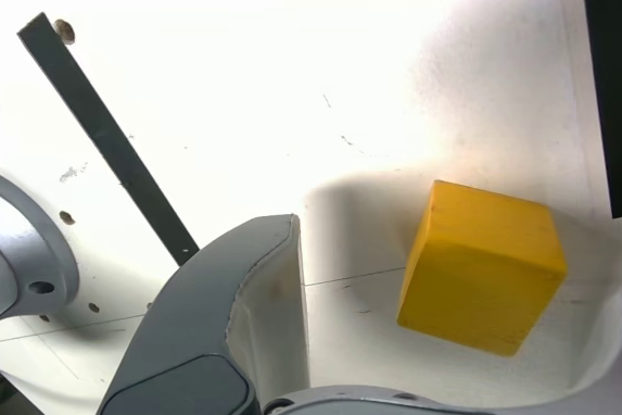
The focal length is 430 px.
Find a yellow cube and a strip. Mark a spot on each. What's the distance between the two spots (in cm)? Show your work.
Yellow cube: at (485, 271), depth ~ 12.1 cm
Strip: at (39, 37), depth ~ 17.3 cm
Gap across the image ~ 18.6 cm
Depth gap = 17.3 - 12.1 = 5.2 cm
Straight-line distance = sqrt(gap across the image**2 + depth gap**2) = sqrt(18.6**2 + 5.2**2) = 19.3 cm
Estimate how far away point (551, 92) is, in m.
0.128
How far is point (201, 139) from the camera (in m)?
0.178
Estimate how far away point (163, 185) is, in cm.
19.8
